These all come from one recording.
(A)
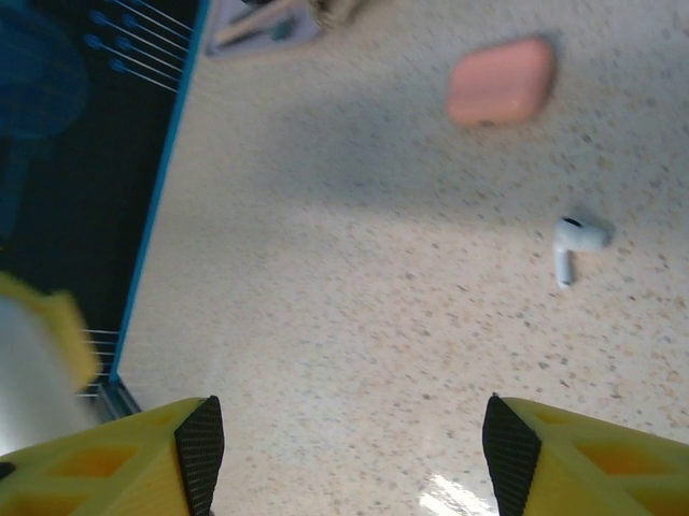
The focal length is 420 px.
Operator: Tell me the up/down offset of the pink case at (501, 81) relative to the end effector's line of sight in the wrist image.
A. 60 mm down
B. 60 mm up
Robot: B. 60 mm up
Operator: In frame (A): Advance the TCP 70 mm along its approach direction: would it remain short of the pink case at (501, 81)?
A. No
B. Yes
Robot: B. Yes
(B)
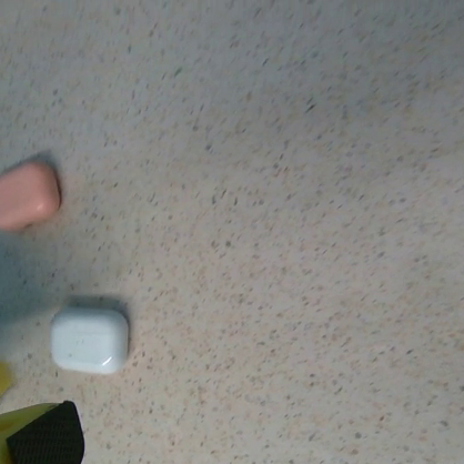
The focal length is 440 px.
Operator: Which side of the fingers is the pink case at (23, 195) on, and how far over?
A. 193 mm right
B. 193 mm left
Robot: B. 193 mm left
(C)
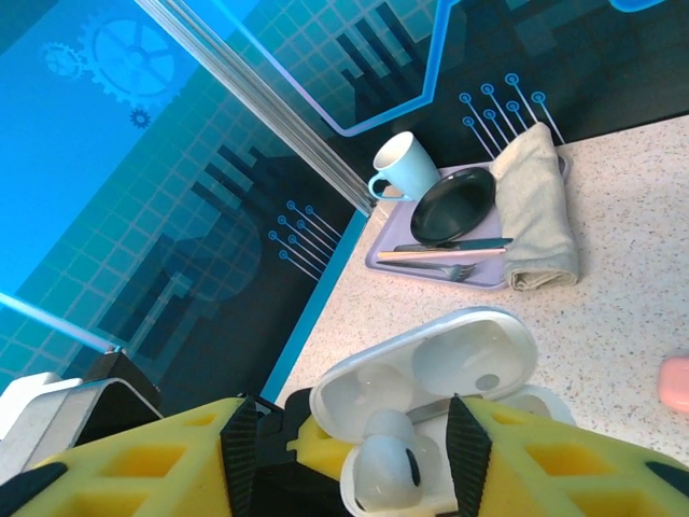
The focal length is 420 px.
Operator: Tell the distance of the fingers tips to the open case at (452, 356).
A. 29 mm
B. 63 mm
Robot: A. 29 mm
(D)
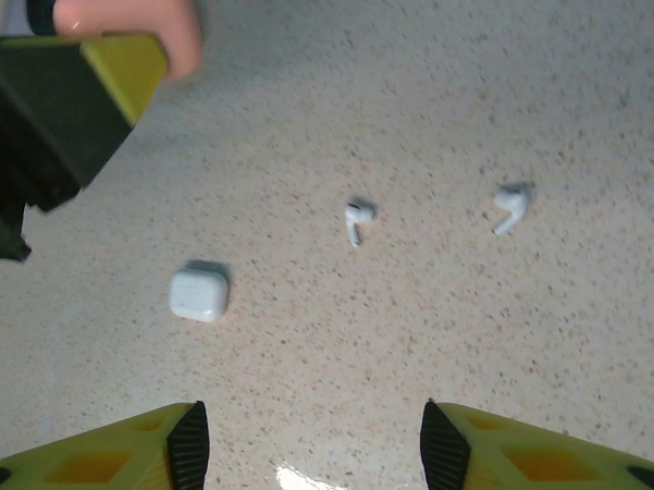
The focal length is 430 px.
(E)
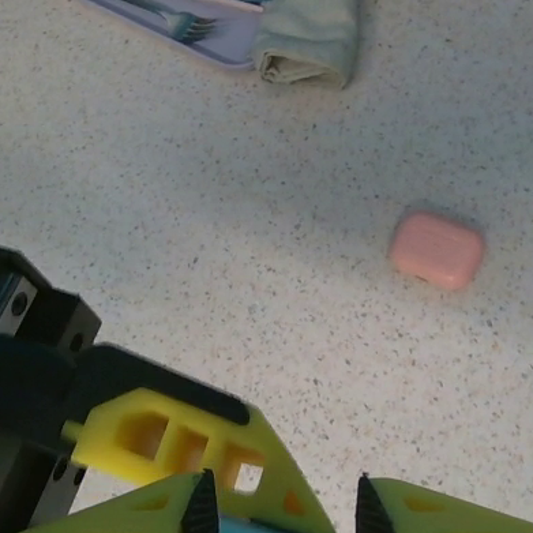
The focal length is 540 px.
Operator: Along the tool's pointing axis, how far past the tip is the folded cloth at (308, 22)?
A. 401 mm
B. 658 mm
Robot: A. 401 mm
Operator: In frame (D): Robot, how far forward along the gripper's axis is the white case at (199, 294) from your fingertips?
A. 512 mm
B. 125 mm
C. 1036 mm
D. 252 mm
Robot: D. 252 mm
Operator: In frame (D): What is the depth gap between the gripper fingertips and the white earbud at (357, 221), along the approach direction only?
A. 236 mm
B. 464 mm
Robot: A. 236 mm
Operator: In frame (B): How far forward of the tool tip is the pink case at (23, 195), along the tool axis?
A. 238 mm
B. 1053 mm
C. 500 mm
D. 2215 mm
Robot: A. 238 mm
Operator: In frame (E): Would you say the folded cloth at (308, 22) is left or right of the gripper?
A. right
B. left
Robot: A. right
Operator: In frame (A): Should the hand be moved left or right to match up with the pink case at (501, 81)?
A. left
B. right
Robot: B. right
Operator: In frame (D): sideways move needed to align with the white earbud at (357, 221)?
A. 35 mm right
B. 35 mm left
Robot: A. 35 mm right
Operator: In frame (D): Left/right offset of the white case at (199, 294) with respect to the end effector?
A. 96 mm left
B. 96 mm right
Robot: A. 96 mm left
